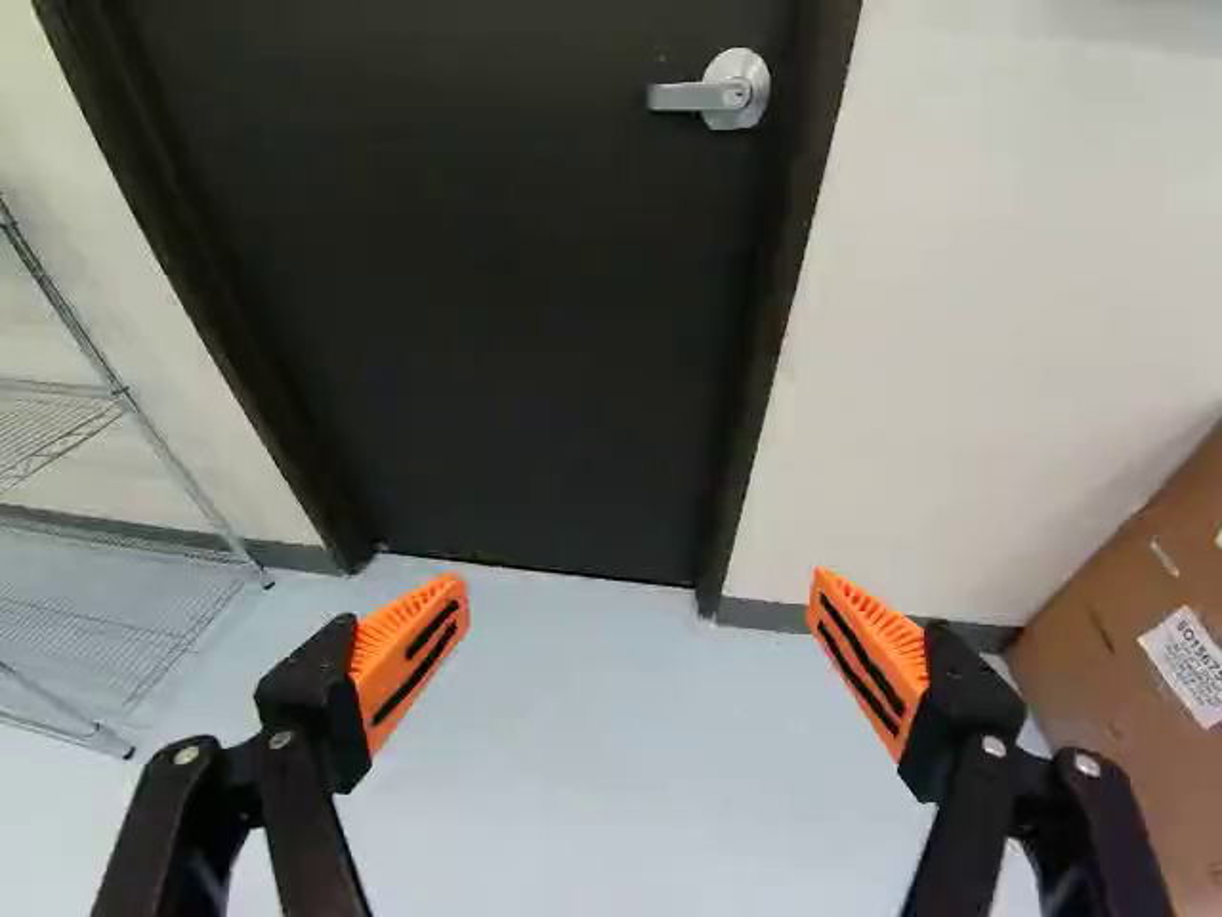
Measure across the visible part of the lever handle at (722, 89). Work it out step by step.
Physical size: about 14.7 cm
Opposite edges: (648, 89), (770, 89)
Size in pixels = 770 - 648 = 122 px
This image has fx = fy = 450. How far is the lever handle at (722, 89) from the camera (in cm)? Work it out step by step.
Distance = focal length * physical size / size in pixels = 450 * 14.7 / 122 = 54.2 cm
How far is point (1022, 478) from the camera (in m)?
0.767
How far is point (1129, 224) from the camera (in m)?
0.534
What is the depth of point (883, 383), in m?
0.703
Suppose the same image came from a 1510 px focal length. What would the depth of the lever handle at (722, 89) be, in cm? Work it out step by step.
Distance = focal length * physical size / size in pixels = 1510 * 14.7 / 122 = 181.9 cm
